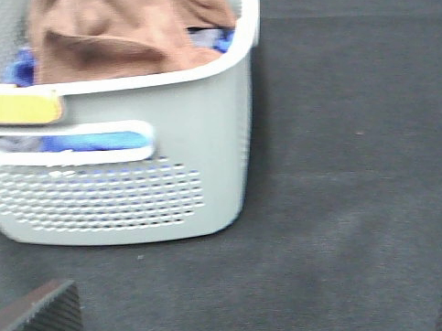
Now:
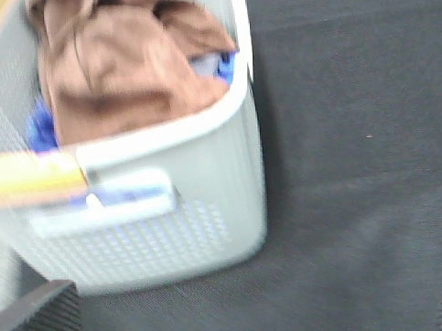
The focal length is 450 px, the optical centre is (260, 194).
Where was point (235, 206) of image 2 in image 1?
[212, 171]
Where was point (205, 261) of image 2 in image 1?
[172, 228]
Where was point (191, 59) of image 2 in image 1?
[190, 32]
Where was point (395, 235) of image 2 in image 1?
[372, 231]
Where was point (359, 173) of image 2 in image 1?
[343, 166]
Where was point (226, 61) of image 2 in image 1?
[225, 39]
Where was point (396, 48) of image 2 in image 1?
[398, 54]
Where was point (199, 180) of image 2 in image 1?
[178, 134]
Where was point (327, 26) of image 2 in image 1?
[332, 22]
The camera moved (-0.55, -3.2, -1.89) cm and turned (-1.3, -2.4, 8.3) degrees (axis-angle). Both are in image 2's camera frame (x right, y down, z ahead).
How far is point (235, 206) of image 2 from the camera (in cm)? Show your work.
In image 1: (212, 171)
Lens distortion: small
Without the rotation = (212, 171) rotated by (1.3, 2.4, -8.3) degrees = (227, 167)
Disparity in y = 167 - 206 = -39 px
Pixels from centre = 167 - 194 = -27 px
Depth = (focal length × move down - pixels from centre × move ahead) / disparity = (450 × (-3.2) - (-27) × (-1.89)) / (-39) = (-1440 - 51.03) / (-39) = -1491.03 / (-39) = 38.2 cm
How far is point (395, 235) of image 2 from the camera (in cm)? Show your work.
In image 1: (372, 231)
Lens distortion: small
Without the rotation = (372, 231) rotated by (1.3, 2.4, -8.3) degrees = (396, 203)
Disparity in y = 203 - 235 = -32 px
Pixels from centre = 203 - 194 = 9 px
Depth = (focal length × move down - pixels from centre × move ahead) / disparity = (450 × (-3.2) - 9 × (-1.89)) / (-32) = (-1440 - (-17.01)) / (-32) = -1422.99 / (-32) = 44.5 cm
